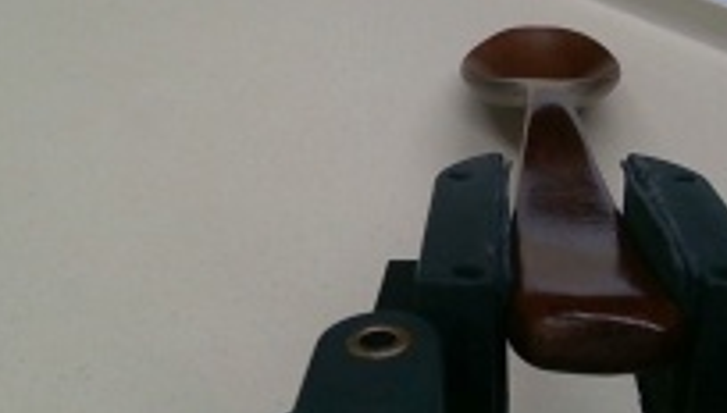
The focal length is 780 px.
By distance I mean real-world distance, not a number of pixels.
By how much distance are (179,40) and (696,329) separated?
0.203 meters

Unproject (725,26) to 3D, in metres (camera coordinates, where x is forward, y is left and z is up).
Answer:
(0.219, -0.109, 0.055)

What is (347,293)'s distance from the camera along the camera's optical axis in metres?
0.176

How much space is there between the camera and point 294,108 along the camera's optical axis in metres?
0.220

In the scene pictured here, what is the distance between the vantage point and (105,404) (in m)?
0.165

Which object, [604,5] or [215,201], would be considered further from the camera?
[604,5]

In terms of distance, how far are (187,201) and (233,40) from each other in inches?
2.58

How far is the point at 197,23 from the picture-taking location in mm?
252

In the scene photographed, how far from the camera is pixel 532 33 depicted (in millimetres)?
210

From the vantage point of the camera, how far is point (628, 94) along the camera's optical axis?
211 millimetres

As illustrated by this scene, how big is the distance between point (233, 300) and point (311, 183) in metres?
0.038

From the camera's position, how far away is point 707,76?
214mm

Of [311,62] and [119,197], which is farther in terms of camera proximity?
[311,62]

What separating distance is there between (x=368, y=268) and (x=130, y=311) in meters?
0.052

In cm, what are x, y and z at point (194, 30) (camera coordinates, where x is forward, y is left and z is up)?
(24.9, 5.1, 5.4)

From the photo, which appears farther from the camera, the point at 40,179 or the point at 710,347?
the point at 40,179

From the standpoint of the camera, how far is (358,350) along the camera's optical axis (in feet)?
0.240

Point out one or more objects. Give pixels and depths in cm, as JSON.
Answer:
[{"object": "spoon", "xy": [564, 233], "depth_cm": 9.5}]
